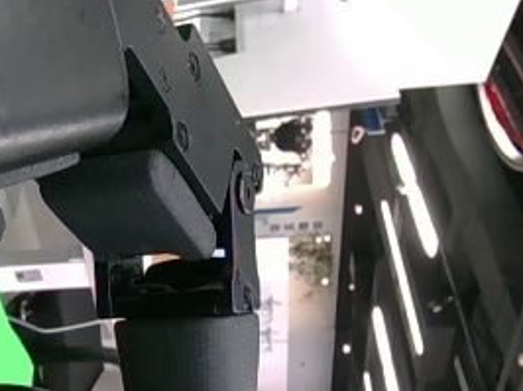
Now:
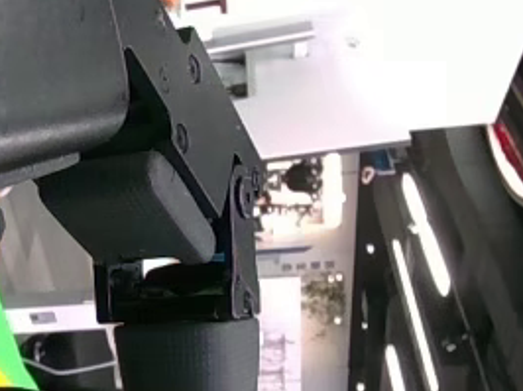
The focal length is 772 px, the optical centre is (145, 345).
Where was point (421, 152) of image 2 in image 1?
[411, 111]
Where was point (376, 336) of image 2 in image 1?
[363, 298]
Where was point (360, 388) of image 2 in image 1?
[346, 349]
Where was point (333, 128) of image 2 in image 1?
[322, 85]
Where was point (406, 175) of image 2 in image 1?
[395, 135]
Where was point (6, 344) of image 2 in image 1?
out of view
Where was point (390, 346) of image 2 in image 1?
[376, 308]
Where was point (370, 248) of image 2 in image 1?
[358, 209]
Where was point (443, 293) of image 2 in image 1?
[430, 255]
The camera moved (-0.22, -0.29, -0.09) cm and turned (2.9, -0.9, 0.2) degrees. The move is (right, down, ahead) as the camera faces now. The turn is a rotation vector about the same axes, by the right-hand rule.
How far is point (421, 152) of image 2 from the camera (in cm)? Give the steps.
In image 1: (411, 111)
Lens distortion: small
Without the rotation = (411, 111) rotated by (-2.9, 0.9, -0.2) degrees = (420, 151)
Parallax in x = 420 − 421 = -1 px, too small to triangulate
Estimated depth ≈ 609.2 cm
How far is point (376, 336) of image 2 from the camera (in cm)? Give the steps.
In image 1: (363, 298)
Lens distortion: small
Without the rotation = (363, 298) rotated by (-2.9, 0.9, -0.2) degrees = (376, 336)
Parallax in x = 376 − 376 = 0 px, too small to triangulate
Estimated depth ≈ 610.0 cm
